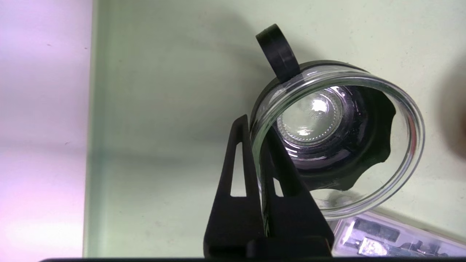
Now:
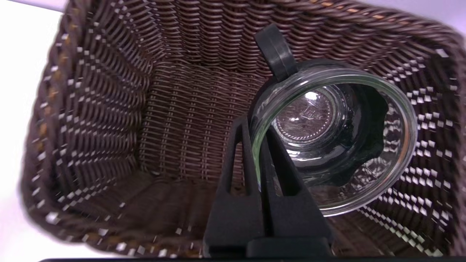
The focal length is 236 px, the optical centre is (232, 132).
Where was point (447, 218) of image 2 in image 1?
out of view
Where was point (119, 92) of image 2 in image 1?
out of view
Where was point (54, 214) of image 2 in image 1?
out of view
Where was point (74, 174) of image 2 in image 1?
out of view
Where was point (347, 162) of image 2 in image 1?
moved
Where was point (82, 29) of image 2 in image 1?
out of view
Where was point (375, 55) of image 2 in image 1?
out of view
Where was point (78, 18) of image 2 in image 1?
out of view
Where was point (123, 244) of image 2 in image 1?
out of view
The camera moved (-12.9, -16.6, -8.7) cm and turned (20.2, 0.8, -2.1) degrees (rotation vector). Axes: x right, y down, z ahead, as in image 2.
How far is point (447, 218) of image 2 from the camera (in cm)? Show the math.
Same point in image 1: out of view, so can't triangulate
Depth by eye: about 17.2 cm
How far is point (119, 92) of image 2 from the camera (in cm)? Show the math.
Same point in image 1: out of view, so can't triangulate
Depth by eye: about 20.5 cm
